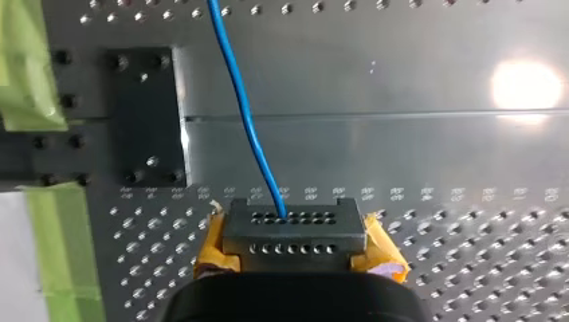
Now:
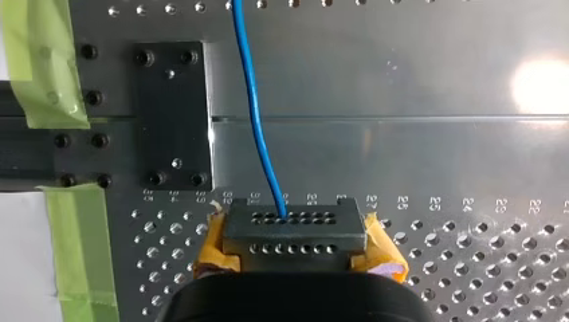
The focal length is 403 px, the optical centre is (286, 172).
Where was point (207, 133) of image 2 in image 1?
[180, 132]
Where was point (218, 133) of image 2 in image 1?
[191, 132]
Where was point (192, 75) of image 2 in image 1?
[163, 79]
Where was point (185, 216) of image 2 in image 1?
[163, 212]
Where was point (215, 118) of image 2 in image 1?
[188, 118]
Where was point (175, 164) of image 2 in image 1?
[150, 162]
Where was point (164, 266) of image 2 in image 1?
[144, 260]
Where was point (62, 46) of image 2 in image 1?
[37, 52]
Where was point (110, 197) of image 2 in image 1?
[90, 196]
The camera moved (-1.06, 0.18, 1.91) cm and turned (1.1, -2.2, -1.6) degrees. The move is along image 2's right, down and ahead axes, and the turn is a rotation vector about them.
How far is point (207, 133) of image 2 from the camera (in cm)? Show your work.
Match in image 1: (180, 132)
Lens distortion: small
Without the rotation = (180, 132) rotated by (-1.1, 2.2, 1.6) degrees = (198, 137)
Parallax in x = 198 - 207 = -9 px, too small to triangulate
Depth by eye: about 27.2 cm
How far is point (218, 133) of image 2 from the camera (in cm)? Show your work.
Match in image 1: (191, 132)
Lens distortion: small
Without the rotation = (191, 132) rotated by (-1.1, 2.2, 1.6) degrees = (208, 138)
Parallax in x = 208 - 218 = -10 px
Pixels from centre = 208 - 286 = -78 px
Depth = (focal length * move right - pixels from centre * move ahead) / parallax = (403 * (-1.06) - (-78) * 1.91) / (-10) = (-427.18 - (-148.98)) / (-10) = -278.2 / (-10) = 27.8 cm
